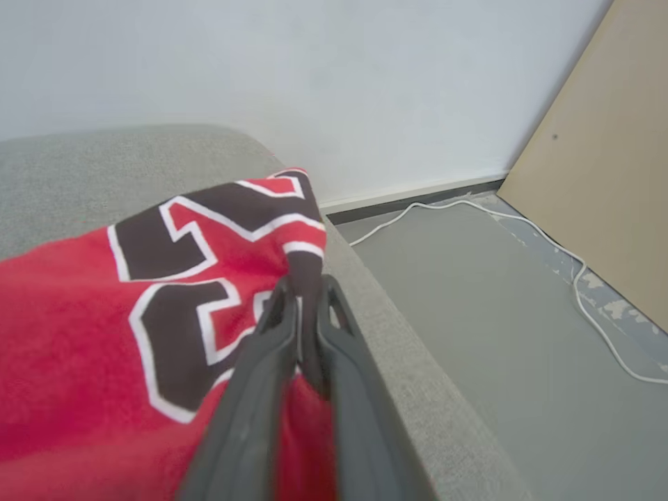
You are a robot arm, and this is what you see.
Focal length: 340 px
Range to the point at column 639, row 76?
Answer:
Depth: 53.8 centimeters.
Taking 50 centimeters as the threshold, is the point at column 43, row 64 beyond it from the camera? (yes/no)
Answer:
No
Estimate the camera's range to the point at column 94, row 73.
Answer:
Approximately 33.6 centimeters.
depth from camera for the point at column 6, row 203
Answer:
Around 17.5 centimeters.
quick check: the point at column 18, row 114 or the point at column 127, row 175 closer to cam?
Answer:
The closer one is the point at column 127, row 175.
